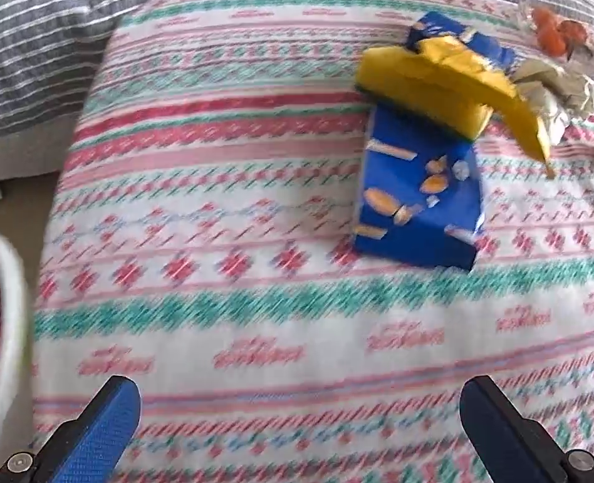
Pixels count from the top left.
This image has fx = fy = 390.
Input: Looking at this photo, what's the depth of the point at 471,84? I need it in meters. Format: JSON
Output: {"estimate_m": 0.187}
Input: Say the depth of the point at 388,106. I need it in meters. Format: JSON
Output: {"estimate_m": 0.231}
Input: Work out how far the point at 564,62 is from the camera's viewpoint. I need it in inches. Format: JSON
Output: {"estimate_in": 12.9}
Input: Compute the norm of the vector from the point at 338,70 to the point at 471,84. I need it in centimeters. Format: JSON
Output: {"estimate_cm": 12.5}
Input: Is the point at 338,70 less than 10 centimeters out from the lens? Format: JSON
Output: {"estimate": false}
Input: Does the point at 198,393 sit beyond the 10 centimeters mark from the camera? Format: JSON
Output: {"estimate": true}
